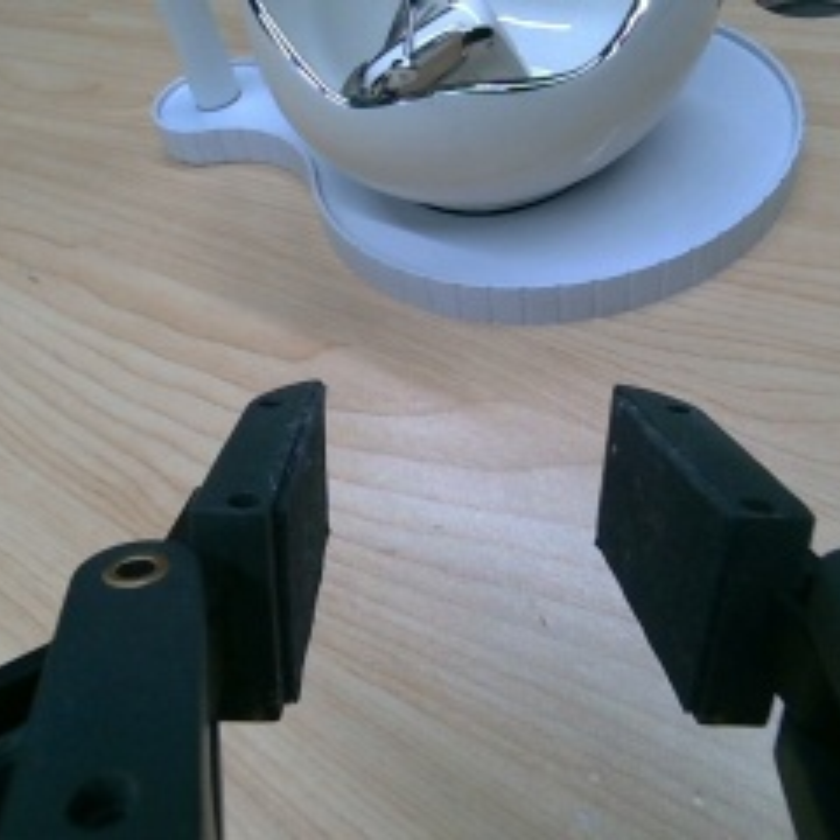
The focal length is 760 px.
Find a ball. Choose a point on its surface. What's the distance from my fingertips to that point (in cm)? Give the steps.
Where the fingertips would meet: at (465, 464), depth ≈ 11.2 cm
Ball: at (488, 106), depth ≈ 18.5 cm
Forward = object depth - fingertip depth = 18.5 - 11.2 = 7.3 cm
Right of the fingertips ≈ 1.2 cm
Down from the fingertips ≈ -8.3 cm
Straight-line distance = sqrt(forward^2 + right^2 + down^2) = sqrt(7.3^2 + 1.2^2 + (-8.3)^2) = 11.1 cm
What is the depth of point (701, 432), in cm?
8.9
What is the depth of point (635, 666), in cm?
16.6
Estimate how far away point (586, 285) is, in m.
0.218
